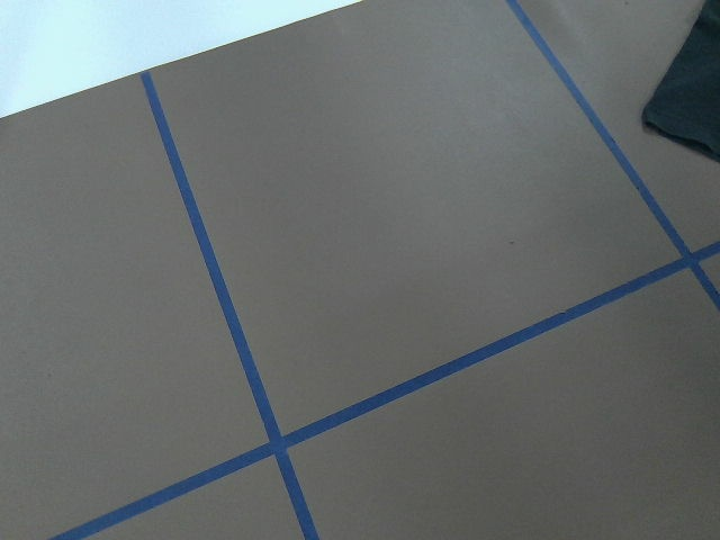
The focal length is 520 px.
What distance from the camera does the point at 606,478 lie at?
415mm

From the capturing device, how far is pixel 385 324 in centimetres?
45.5

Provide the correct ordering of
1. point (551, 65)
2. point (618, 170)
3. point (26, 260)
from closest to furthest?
point (26, 260) → point (618, 170) → point (551, 65)

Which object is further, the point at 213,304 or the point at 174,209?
the point at 174,209

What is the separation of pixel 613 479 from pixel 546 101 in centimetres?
36.1

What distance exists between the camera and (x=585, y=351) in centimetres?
44.9

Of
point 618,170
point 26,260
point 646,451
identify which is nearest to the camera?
point 646,451

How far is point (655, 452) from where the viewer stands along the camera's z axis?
422 millimetres

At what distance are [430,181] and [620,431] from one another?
0.272 metres

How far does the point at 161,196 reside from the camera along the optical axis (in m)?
0.495

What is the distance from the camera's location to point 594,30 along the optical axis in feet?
1.867

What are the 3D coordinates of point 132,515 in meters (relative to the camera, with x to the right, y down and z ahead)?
(-0.175, 0.187, 0.401)

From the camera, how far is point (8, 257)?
0.472 metres

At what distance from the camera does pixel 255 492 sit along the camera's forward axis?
0.408m

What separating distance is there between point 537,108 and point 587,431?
31.6 centimetres

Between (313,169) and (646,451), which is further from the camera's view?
(313,169)

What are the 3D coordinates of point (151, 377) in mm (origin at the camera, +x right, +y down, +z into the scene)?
(-175, 87, 437)

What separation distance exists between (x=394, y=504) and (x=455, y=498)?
4.8cm

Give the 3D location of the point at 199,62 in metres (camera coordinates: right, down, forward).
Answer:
(-0.168, -0.221, 0.548)

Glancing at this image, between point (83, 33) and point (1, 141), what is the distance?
0.147 m

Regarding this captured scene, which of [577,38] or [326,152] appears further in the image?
[577,38]

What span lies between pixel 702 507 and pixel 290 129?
0.484 m

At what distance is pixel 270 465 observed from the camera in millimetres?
415
